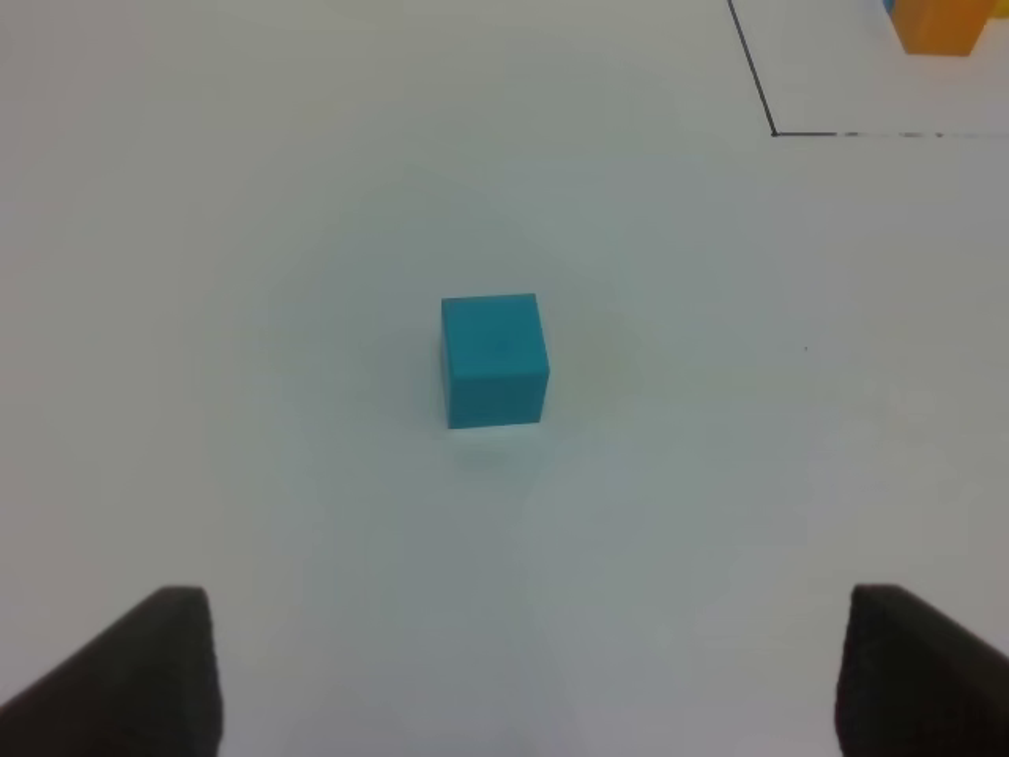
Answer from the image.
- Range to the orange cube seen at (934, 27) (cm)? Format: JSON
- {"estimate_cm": 54.8}
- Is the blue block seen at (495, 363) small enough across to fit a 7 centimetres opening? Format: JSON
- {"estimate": true}
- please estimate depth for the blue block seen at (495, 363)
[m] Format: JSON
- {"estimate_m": 0.371}
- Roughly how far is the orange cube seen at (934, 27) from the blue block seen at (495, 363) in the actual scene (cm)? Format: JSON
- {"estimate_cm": 36.0}
